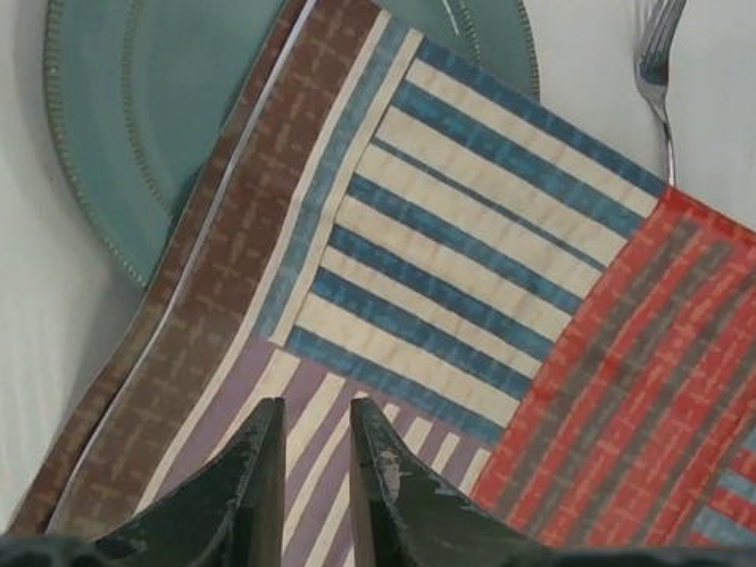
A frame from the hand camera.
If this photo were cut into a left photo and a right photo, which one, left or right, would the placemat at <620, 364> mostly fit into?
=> Right.
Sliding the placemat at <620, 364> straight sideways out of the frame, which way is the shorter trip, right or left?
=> Right.
